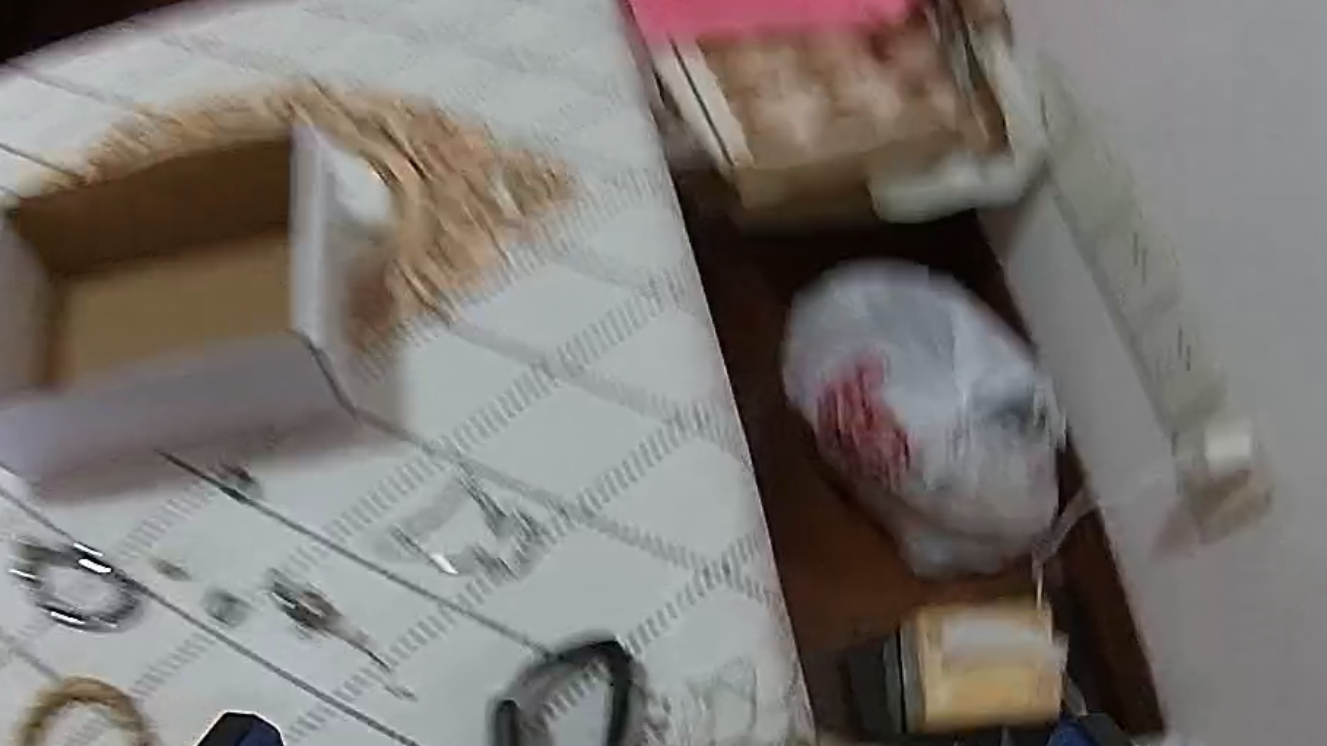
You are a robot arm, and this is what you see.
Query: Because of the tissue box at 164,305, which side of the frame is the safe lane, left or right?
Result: right
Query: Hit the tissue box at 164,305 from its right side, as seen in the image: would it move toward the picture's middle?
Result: no
